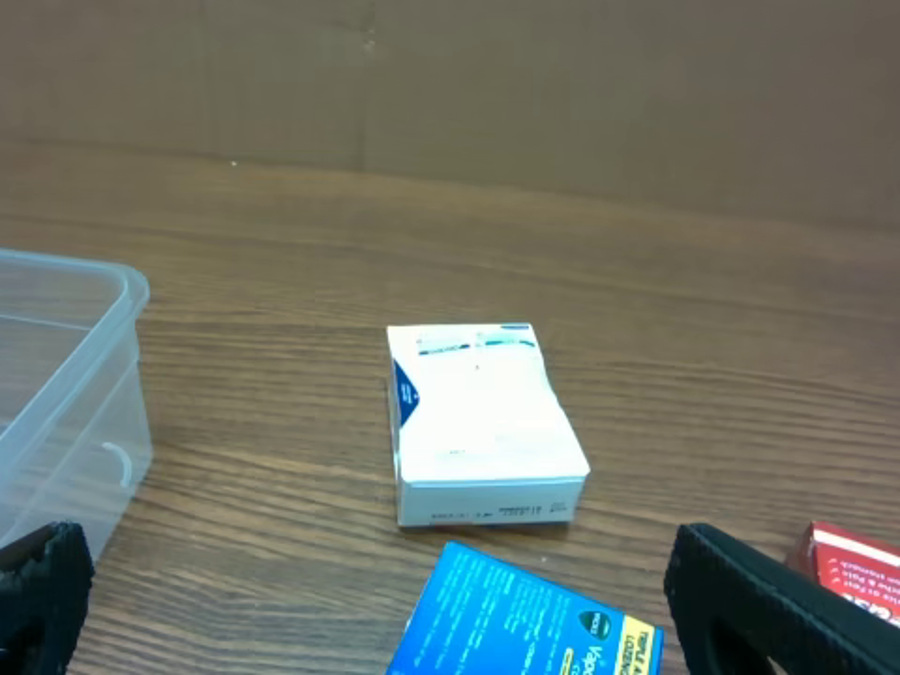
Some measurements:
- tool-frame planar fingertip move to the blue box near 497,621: 1.7 in right, 4.2 in down
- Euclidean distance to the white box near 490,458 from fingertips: 6.8 in
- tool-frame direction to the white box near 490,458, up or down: down
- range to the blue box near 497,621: 8.3 in
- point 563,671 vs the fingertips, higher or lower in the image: lower
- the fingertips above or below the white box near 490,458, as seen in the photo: below
